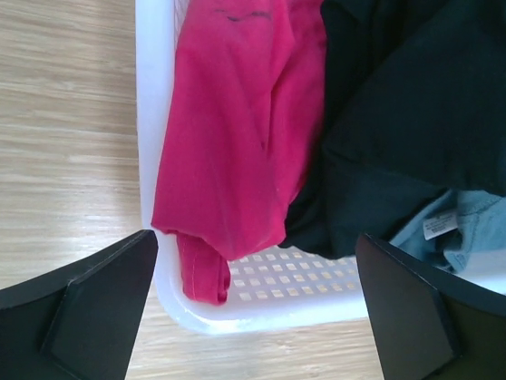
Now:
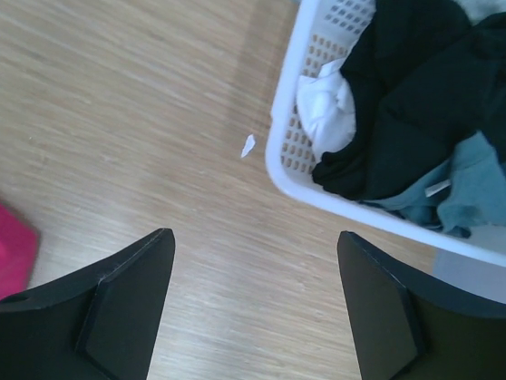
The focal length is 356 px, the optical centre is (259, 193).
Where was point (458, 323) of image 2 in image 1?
on the gripper
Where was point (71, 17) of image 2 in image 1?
out of view
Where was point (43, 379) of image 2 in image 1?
on the gripper
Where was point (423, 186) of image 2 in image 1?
[420, 222]
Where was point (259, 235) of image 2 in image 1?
hidden
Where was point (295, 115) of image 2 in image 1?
hidden
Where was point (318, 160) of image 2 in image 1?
hidden
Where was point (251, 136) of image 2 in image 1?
hidden
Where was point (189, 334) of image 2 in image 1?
out of view
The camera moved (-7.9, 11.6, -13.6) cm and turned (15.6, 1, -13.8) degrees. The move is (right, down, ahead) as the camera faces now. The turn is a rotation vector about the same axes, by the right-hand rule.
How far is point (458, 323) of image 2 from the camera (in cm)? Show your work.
Match in image 1: it moves with the camera, so can't triangulate
Estimated depth ≈ 6.0 cm
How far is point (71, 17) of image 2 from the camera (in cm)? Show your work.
Match in image 1: out of view, so can't triangulate
Estimated depth ≈ 35.2 cm
